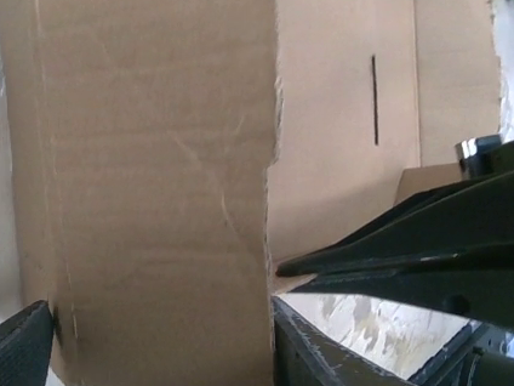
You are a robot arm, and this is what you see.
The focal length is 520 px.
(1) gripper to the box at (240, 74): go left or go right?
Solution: Horizontally, the box at (240, 74) is offset from the gripper to the right.
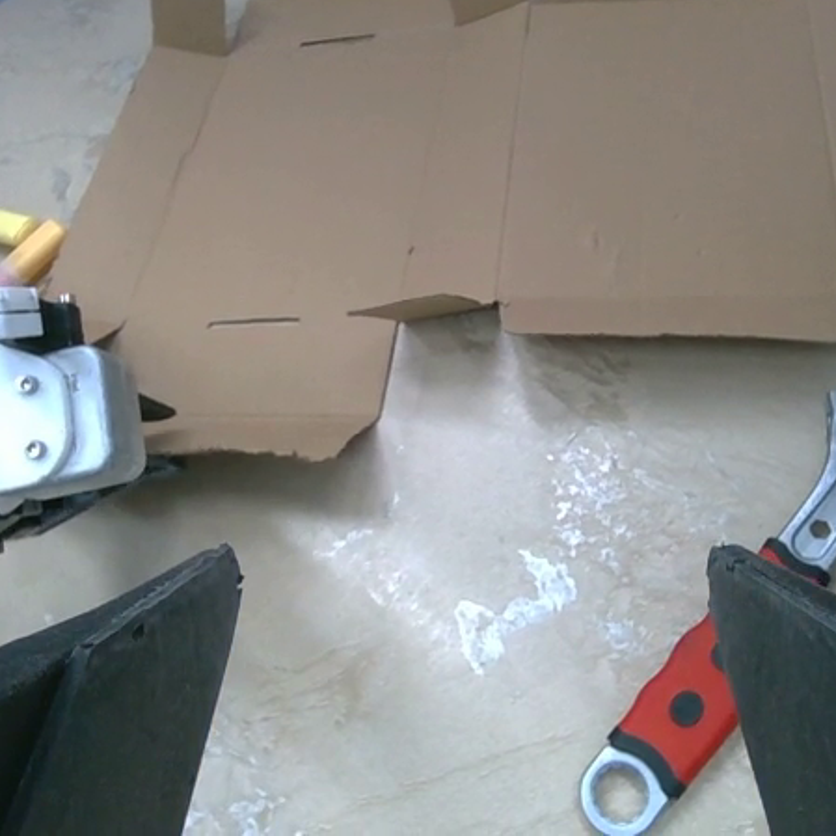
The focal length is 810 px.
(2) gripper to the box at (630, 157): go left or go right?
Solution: Horizontally, the box at (630, 157) is offset from the gripper to the right.
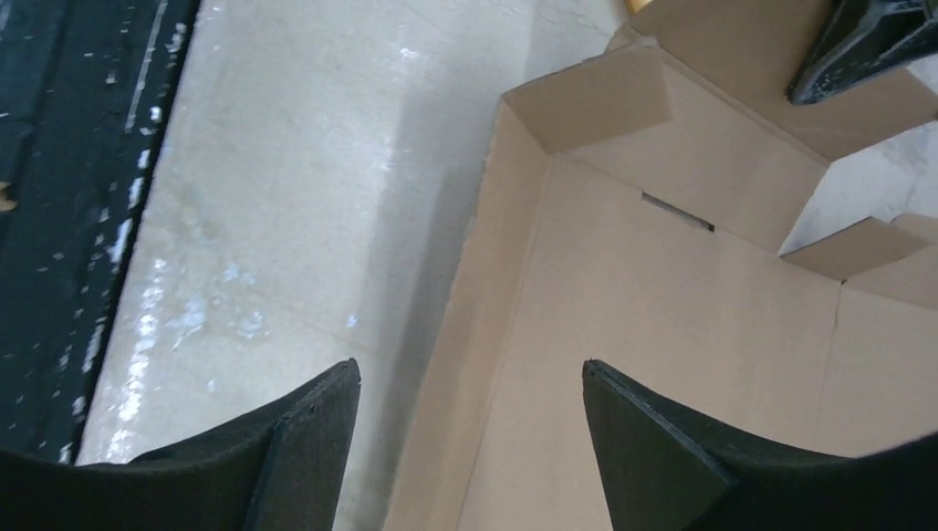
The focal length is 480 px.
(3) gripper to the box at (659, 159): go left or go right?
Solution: Horizontally, the box at (659, 159) is offset from the gripper to the right.
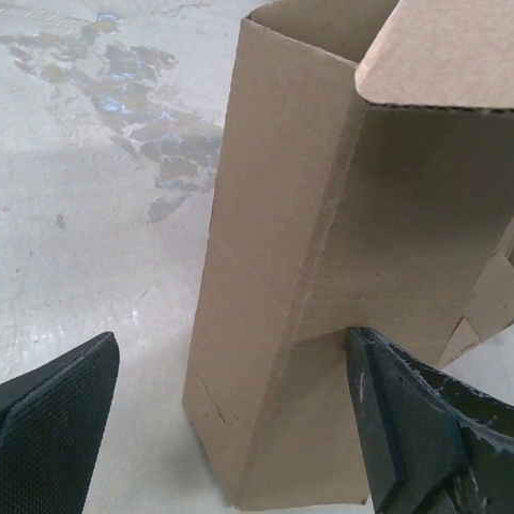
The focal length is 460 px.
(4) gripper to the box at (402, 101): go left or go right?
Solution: Horizontally, the box at (402, 101) is offset from the gripper to the right.
